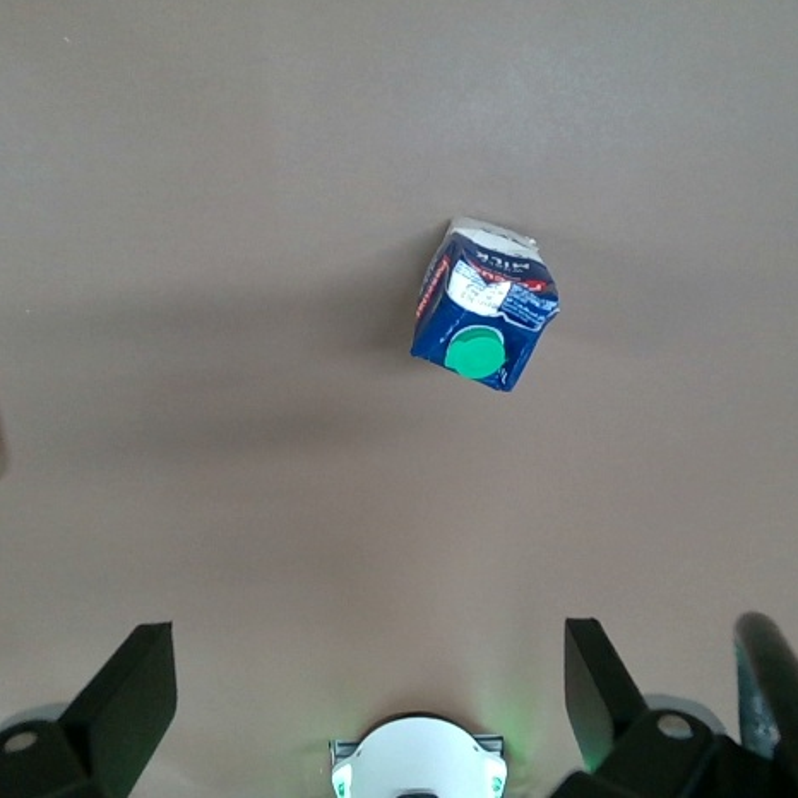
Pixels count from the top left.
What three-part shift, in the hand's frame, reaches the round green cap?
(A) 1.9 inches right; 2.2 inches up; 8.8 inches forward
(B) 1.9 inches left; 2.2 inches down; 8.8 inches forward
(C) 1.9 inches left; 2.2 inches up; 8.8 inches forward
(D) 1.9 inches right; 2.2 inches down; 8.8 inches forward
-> (A) 1.9 inches right; 2.2 inches up; 8.8 inches forward
